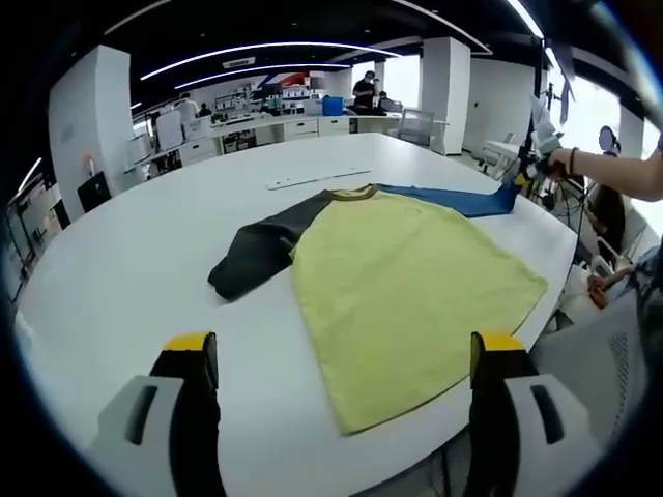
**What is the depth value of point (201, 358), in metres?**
0.067 metres.

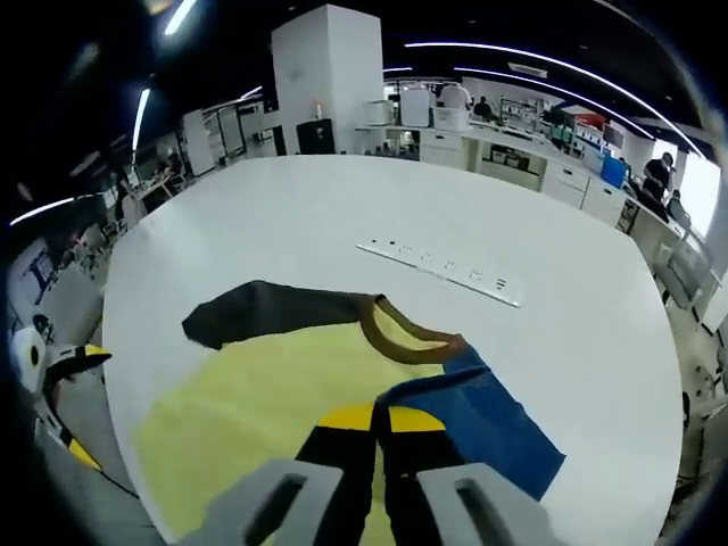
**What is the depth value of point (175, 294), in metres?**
0.367 metres.

